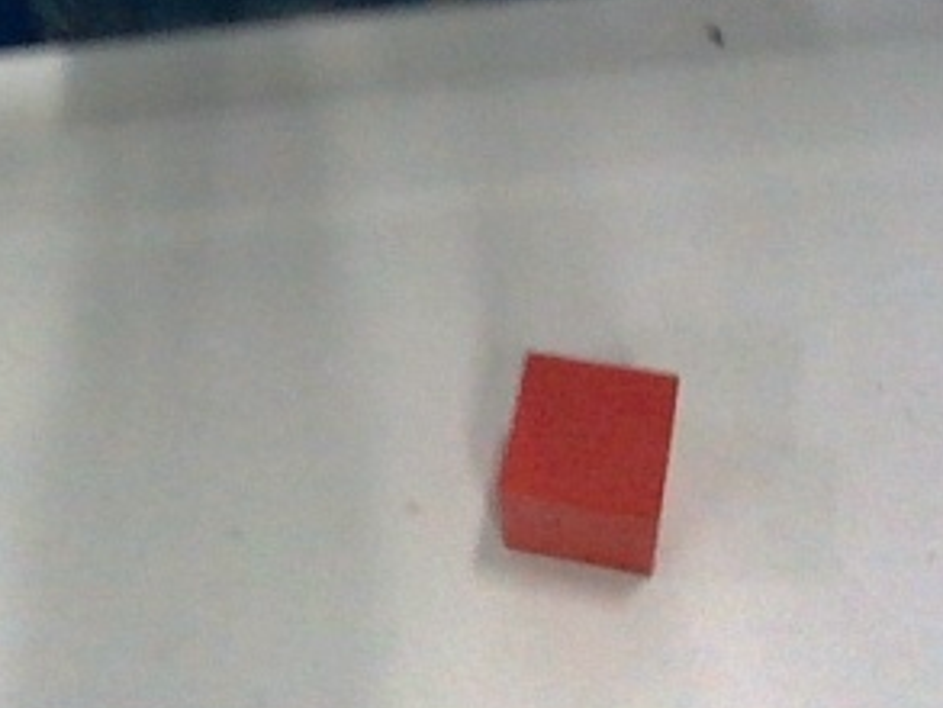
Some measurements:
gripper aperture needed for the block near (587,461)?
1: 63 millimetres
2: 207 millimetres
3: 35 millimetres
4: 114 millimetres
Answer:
3
